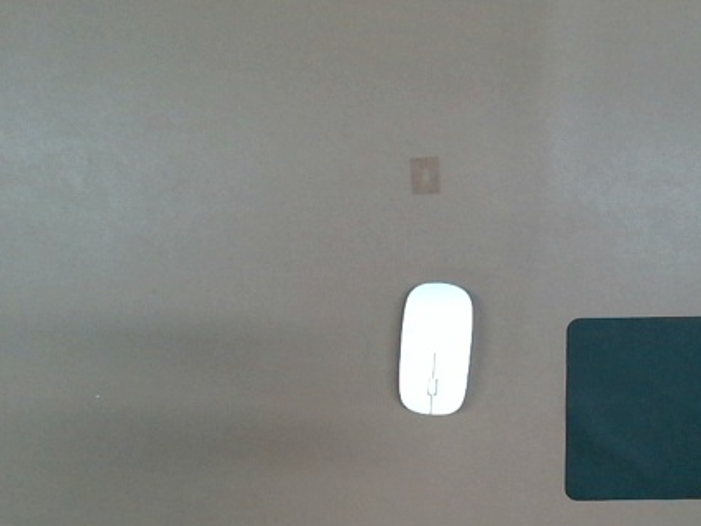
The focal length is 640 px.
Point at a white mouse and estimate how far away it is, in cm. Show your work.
Pixel: (436, 322)
Edges: (430, 415), (440, 285)
Size in pixels = sqrt((440 - 430)^2 + (415 - 285)^2) = 130 px
True size: about 11.1 cm
Depth = focal length * true size / size in pixels = 640 * 11.1 / 130 = 54.6 cm
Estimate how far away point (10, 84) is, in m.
0.526
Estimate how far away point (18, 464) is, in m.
0.577
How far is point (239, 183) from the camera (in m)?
0.535
